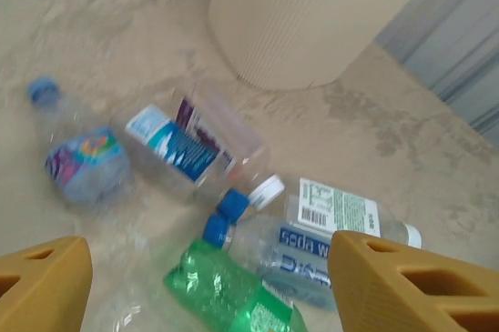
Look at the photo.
pointing at the green bottle located at (232, 301): required horizontal and vertical move
(in cm) Use a full sentence.
=> Depth aside, aligning with the green bottle located at (232, 301) needs a move of 2.1 centimetres right and 18.1 centimetres down.
What lateral offset do the fingertips have to make up to be aligned with the white cap located at (263, 195) in cm? Use a full sentence.
=> Lining my fingers up with the white cap located at (263, 195) takes a sideways move of 5.8 centimetres right.
How far does the TCP still need to travel forward to reach the level of the white cap located at (263, 195) in cm? Use a full sentence.
=> Depth-wise, along the approach, the white cap located at (263, 195) lies in front of the fingers by 21.9 centimetres.
Tell me whether the jaws would still fall short of the green bottle located at (232, 301) once pushed 20 centimetres along their axis. (Y/N)
=> N
